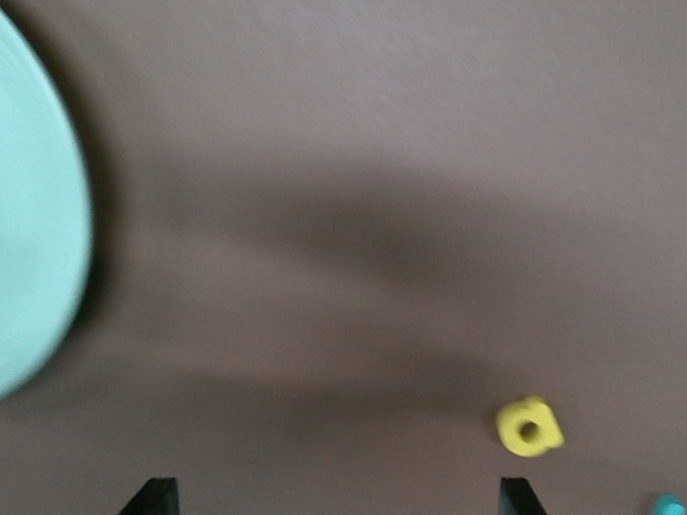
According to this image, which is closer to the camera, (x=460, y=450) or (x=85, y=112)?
(x=85, y=112)

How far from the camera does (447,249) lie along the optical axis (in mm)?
230

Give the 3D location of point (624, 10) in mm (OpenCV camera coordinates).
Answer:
(106, -93, 204)

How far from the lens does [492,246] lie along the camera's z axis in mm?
228

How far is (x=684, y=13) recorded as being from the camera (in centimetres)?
20.2

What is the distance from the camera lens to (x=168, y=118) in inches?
8.85

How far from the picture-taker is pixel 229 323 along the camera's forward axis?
245mm

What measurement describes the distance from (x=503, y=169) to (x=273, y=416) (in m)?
0.151

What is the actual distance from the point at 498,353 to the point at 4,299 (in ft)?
0.702

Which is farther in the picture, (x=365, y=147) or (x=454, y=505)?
(x=454, y=505)

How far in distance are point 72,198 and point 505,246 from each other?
17.3cm

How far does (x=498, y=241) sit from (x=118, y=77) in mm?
166

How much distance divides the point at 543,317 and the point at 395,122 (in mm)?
105

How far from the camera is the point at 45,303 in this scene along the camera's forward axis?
0.752ft

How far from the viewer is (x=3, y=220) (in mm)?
232

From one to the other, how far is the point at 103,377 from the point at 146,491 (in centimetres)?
13.1

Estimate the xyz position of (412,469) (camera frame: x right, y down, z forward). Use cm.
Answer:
(3.3, 10.1, 25.7)

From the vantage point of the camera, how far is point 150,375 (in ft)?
0.831

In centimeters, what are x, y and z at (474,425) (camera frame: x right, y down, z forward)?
(6.1, 7.8, 24.9)

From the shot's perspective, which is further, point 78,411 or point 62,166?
point 78,411

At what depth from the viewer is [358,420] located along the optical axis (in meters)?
0.252
